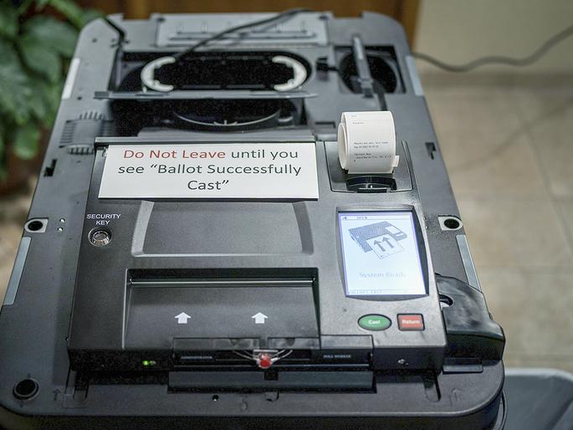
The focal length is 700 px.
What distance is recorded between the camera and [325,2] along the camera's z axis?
79.4 inches

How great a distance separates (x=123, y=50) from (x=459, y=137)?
1.41m

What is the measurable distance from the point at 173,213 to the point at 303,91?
265mm

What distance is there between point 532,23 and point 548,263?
0.85 m

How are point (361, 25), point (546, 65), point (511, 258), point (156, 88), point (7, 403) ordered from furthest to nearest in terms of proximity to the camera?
point (546, 65) > point (511, 258) > point (361, 25) > point (156, 88) > point (7, 403)

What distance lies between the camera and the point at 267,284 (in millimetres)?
656

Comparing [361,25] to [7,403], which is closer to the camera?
[7,403]

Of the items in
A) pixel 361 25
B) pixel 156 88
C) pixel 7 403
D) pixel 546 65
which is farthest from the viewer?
pixel 546 65

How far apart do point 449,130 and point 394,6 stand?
42 cm

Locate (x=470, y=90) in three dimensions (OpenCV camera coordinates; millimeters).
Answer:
(613, -414, 2363)

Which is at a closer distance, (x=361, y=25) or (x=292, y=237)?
(x=292, y=237)

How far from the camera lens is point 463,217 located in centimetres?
194

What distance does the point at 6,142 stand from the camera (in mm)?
1721

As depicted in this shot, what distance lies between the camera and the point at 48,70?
1649mm

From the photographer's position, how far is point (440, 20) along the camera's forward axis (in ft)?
7.24

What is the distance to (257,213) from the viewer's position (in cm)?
70

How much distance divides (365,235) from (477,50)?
179 centimetres

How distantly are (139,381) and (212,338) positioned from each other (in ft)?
0.26

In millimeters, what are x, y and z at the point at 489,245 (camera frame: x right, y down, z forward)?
(532, 80, 1852)

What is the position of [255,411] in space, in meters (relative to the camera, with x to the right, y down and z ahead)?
(-0.03, 0.17, 0.60)

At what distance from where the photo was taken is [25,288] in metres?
0.69

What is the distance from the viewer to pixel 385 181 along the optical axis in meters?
0.74

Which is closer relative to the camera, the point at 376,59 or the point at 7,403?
the point at 7,403
